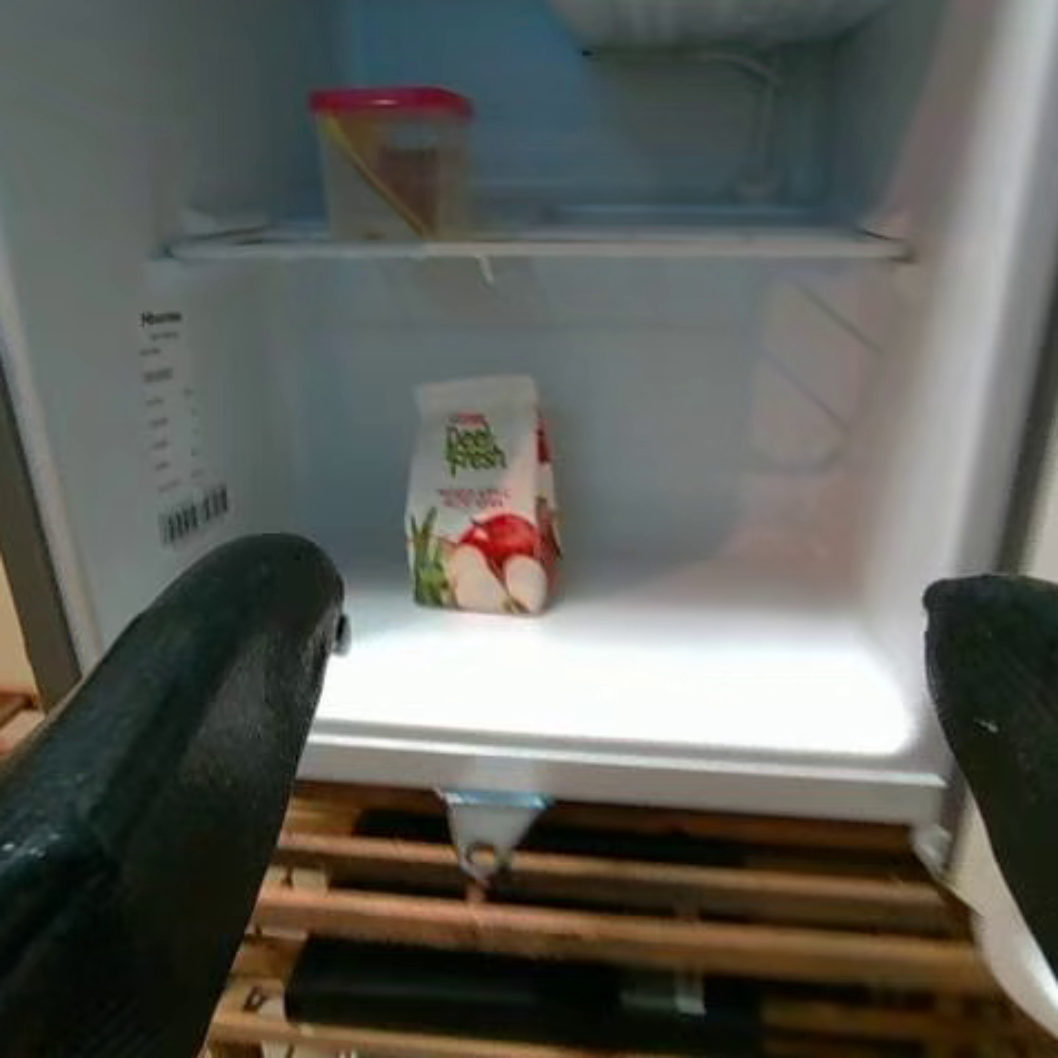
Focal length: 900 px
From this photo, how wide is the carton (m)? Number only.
0.075
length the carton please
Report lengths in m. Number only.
0.120
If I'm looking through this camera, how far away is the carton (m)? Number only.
0.454
